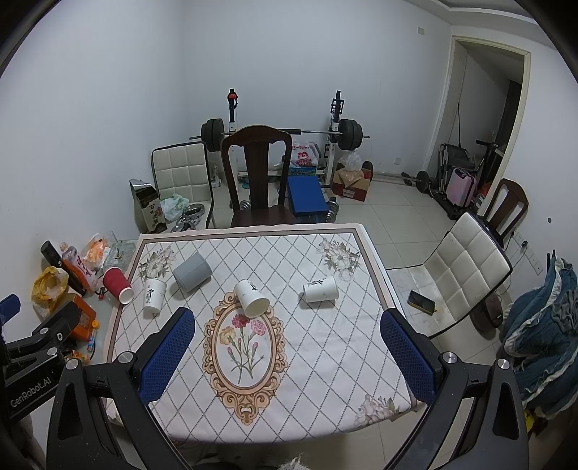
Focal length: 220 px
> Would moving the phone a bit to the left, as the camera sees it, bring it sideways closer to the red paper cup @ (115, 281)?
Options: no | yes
yes
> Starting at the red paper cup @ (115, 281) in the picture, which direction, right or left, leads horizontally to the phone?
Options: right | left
right
